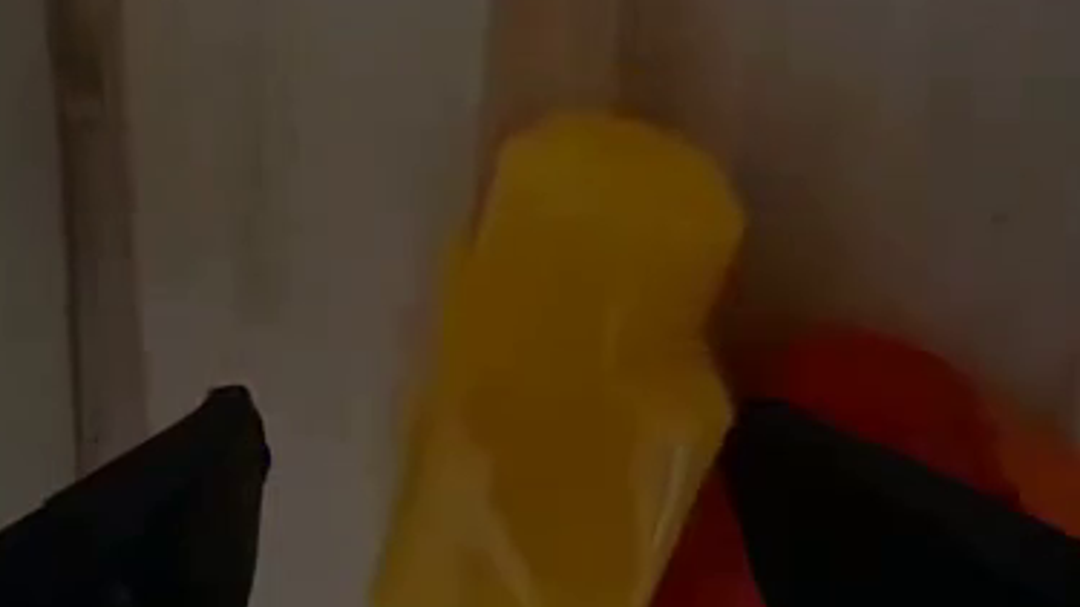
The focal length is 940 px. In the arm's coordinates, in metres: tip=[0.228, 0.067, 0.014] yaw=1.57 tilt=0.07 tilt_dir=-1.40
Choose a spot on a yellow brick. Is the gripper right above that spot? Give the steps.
Yellow brick: at (560, 369)
Spot straight below the gripper: (512, 440)
Gap right in the image: about 0.004 m
Gap up in the image: about 0.014 m
Image right, in the arm's axes = (cos(yaw), sin(yaw)) = (cos(1.57), sin(1.57)) = (0.001, 1.000)
Image up, in the arm's axes = (-sin(yaw), cos(yaw)) = (-1.000, 0.001)
Move = gap right * image right + gap up * image up = 0.004 * (0.001, 1.000) + 0.014 * (-1.000, 0.001) = (-0.014, 0.004) m
Target = tip + move = (0.228, 0.067) + (-0.014, 0.004) = (0.214, 0.071) m
Distance to move = sqrt((-0.014)^2 + 0.004^2) = 0.015 m
Lined up (within 0.02 m)? 0.015 < 0.02, so yes
